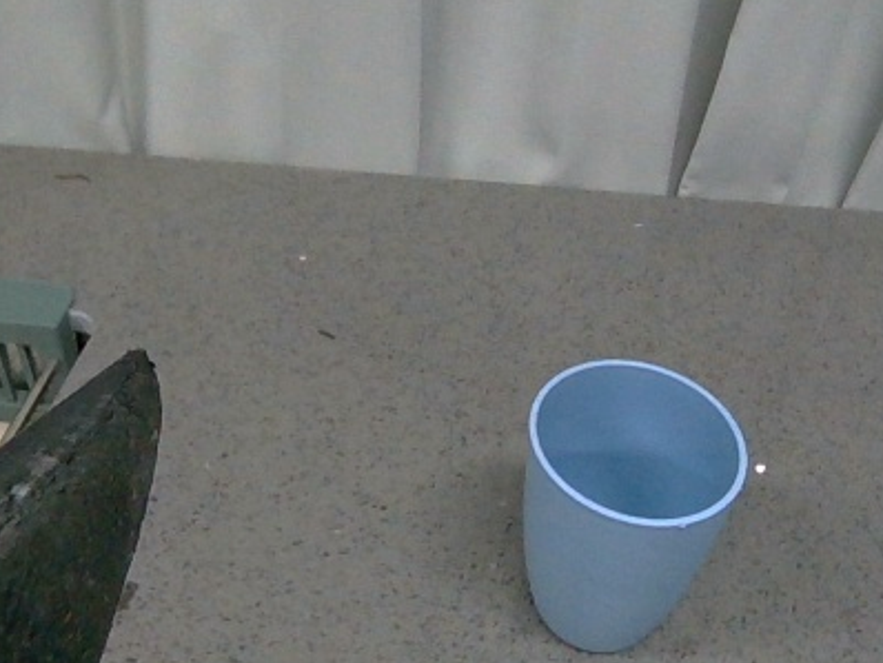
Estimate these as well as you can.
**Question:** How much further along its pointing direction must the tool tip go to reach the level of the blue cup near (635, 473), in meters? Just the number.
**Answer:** 0.196

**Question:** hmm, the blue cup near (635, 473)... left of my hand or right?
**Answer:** right

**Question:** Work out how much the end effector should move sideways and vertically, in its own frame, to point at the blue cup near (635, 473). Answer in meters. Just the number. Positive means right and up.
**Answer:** (0.075, -0.213)

